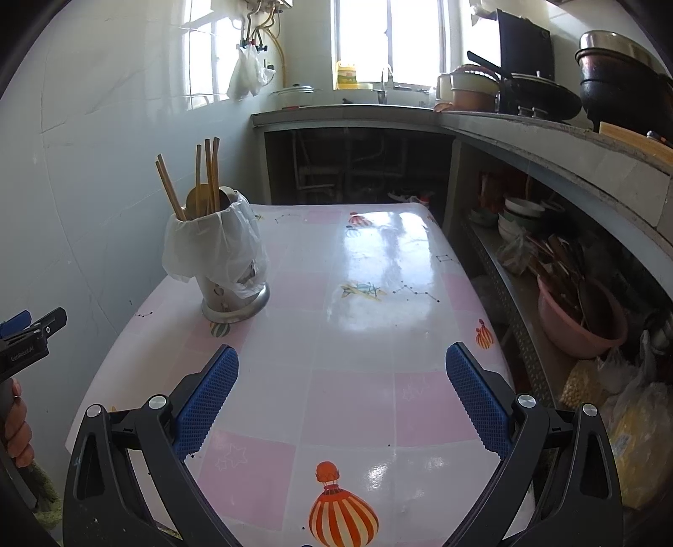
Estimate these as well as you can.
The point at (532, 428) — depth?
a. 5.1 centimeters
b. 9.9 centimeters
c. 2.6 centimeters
a
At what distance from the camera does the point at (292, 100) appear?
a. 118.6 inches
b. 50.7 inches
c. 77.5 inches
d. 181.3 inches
b
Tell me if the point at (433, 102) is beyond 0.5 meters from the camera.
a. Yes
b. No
a
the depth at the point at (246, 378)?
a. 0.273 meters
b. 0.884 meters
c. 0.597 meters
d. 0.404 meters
a
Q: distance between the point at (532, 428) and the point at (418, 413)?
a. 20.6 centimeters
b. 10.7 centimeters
a
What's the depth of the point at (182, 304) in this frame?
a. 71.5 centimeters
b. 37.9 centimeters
b
